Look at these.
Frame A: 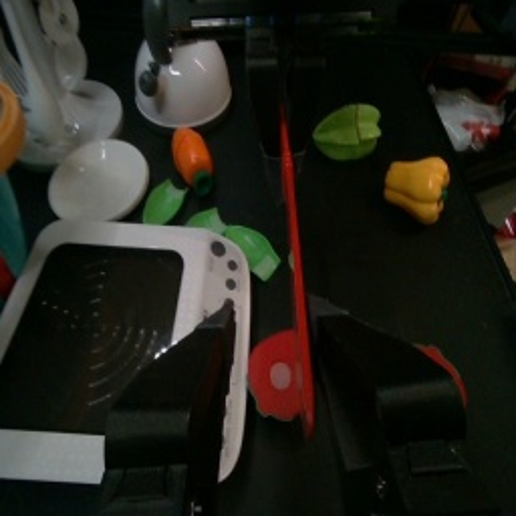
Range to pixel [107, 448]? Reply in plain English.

Along the camera's viewing axis, pixel [107, 448] is 2.7 inches out.

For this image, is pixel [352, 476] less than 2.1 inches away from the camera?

No.

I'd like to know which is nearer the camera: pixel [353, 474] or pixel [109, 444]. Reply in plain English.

In this photo, of pixel [353, 474] and pixel [109, 444], the one closer to the camera is pixel [109, 444].

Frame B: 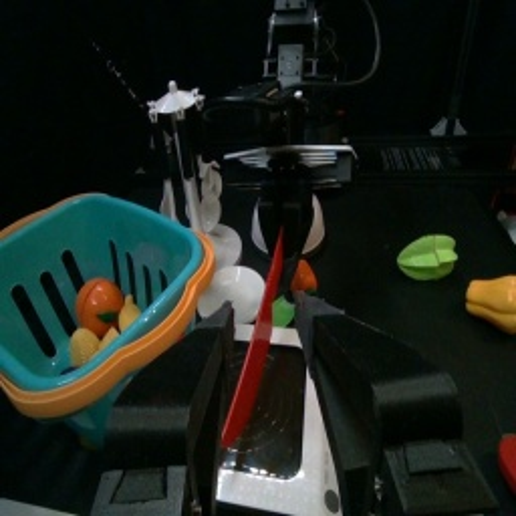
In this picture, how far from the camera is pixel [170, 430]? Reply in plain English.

Looking through the camera, pixel [170, 430] is about 2.7 inches away.

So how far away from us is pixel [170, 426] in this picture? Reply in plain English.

In camera coordinates, pixel [170, 426] has a depth of 2.7 inches.

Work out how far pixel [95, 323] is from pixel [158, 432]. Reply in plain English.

From pixel [95, 323] to pixel [158, 432] it is 12.5 inches.

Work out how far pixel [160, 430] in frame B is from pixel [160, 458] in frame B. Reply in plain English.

The distance separating pixel [160, 430] in frame B and pixel [160, 458] in frame B is roughly 0.2 inches.

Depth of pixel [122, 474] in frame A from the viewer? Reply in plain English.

The scene depth at pixel [122, 474] in frame A is 2.7 inches.

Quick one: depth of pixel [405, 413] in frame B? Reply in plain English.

The distance between the camera and pixel [405, 413] in frame B comes out to 2.8 inches.

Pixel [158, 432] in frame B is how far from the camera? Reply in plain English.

The camera is separated from pixel [158, 432] in frame B by 2.7 inches.

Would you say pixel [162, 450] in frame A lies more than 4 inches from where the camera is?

No.

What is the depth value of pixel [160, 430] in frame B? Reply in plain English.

From where the picture was taken, pixel [160, 430] in frame B is about 2.7 inches away.

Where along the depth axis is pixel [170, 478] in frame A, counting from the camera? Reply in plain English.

The camera is separated from pixel [170, 478] in frame A by 2.7 inches.

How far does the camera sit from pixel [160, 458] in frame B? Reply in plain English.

Seen from the camera, pixel [160, 458] in frame B lies at a depth of 2.7 inches.

